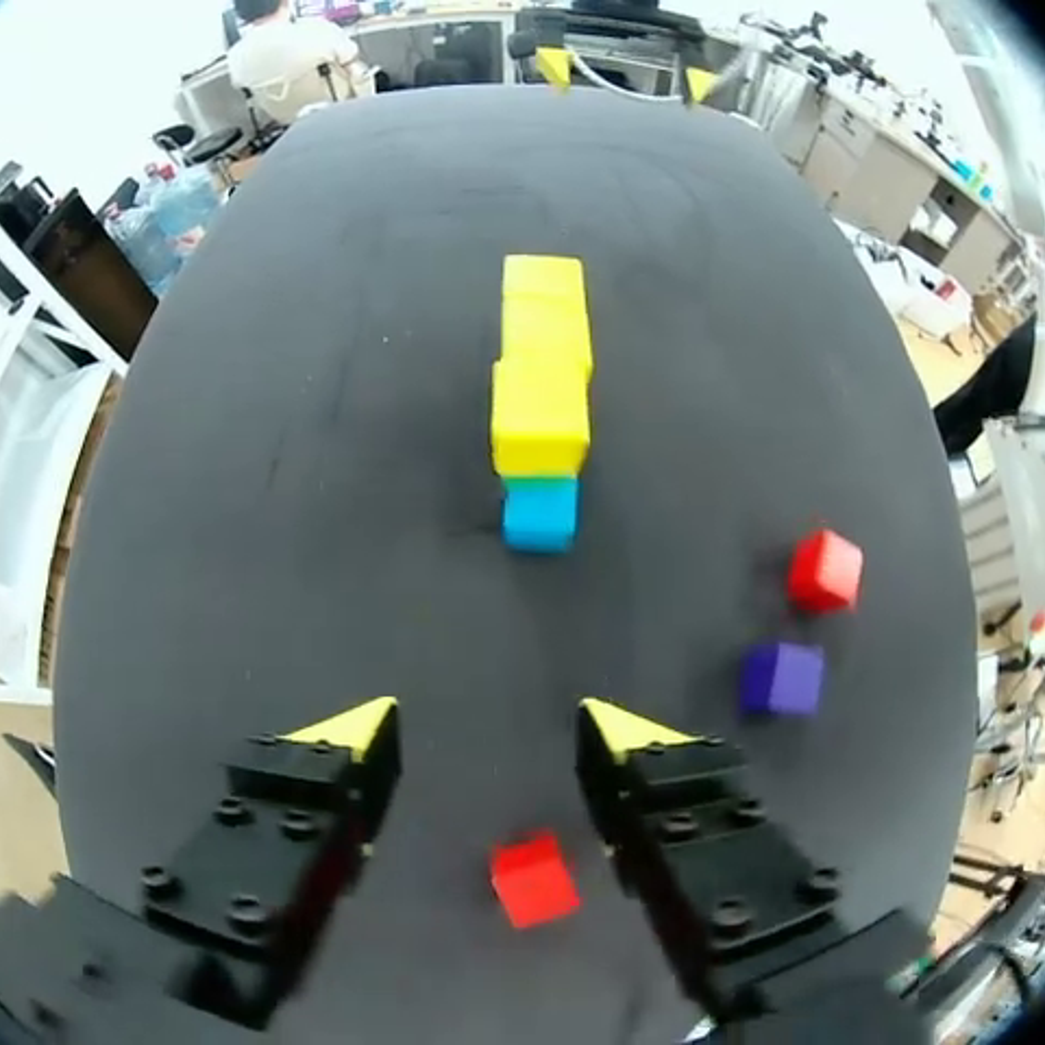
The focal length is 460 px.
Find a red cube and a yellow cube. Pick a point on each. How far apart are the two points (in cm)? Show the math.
Red cube: pixel (532, 880), depth ≈ 15.1 cm
Yellow cube: pixel (541, 429), depth ≈ 14.3 cm
Offset across the image ≈ 17.8 cm
Depth offset = 15.1 - 14.3 = 0.8 cm
Distance = √(offset across the image² + depth offset²) = √(17.8² + 0.8²) = 17.8 cm
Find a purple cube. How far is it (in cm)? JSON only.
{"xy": [782, 673], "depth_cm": 17.0}
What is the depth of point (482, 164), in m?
0.333
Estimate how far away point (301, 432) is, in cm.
25.0
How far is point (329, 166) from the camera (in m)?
0.354
